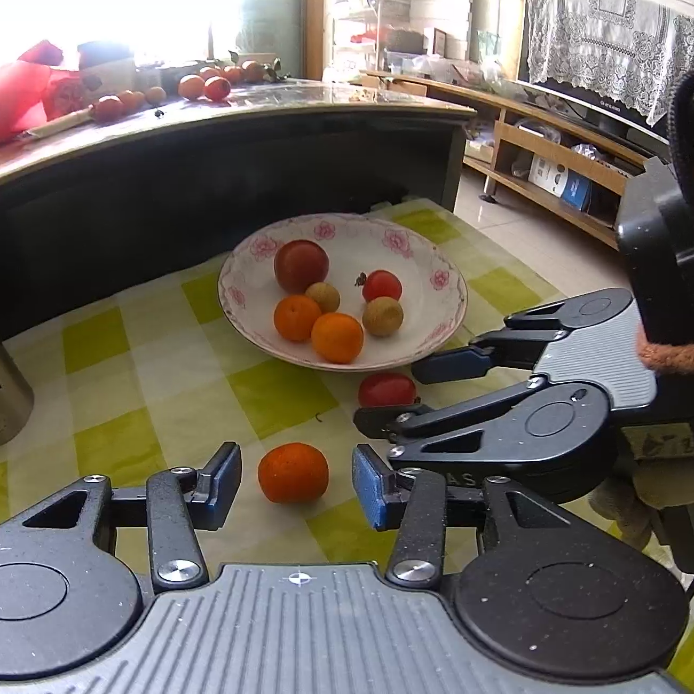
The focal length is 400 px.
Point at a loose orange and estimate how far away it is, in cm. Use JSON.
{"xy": [293, 473], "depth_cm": 18.8}
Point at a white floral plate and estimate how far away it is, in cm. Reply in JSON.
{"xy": [452, 305], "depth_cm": 27.2}
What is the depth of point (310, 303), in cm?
26.5
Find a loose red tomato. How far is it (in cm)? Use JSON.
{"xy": [387, 388], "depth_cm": 22.9}
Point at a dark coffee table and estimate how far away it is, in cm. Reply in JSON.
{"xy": [204, 160], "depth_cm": 28.6}
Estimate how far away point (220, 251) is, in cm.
35.8
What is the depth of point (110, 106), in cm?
31.2
